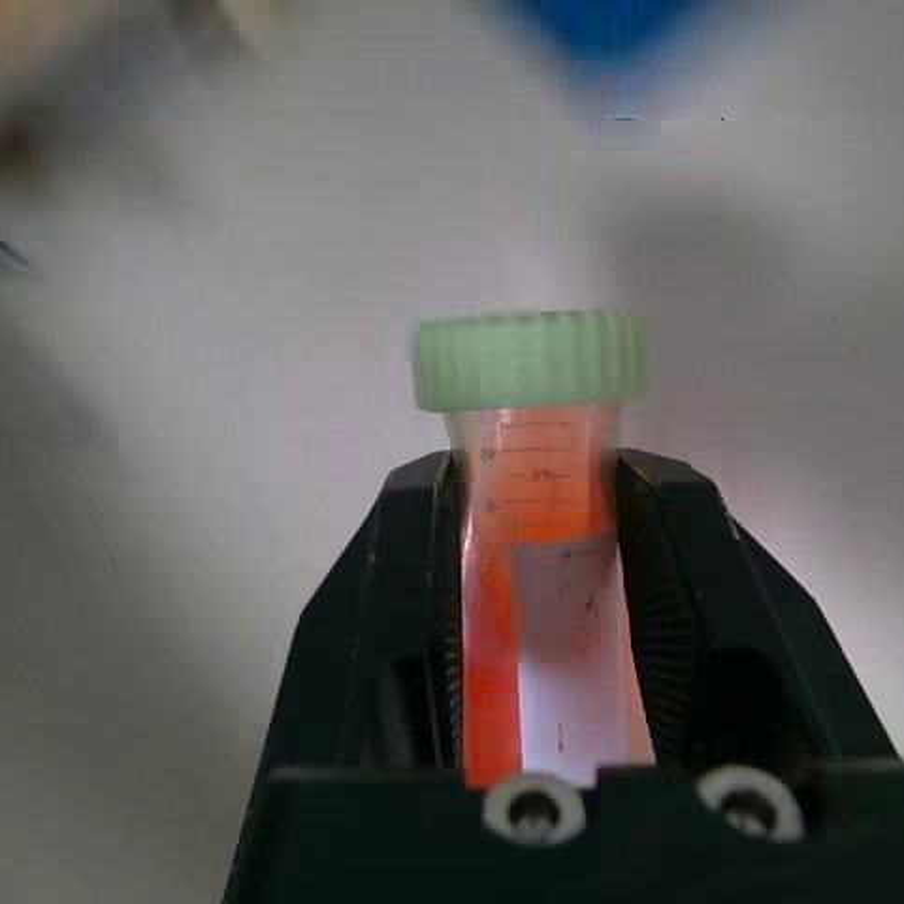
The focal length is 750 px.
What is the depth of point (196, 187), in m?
0.21
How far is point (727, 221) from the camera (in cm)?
16.2
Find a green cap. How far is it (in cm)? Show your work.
Location: (533, 362)
Endpoints: (527, 311), (532, 407)
Size in pixels = √((532 − 527)² + (407 − 311)²) = 96 px
Real size ≈ 1.2 cm
Depth = focal length × real size / size in pixels = 750 × 1.2 / 96 = 9.4 cm
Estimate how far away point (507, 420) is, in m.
0.10
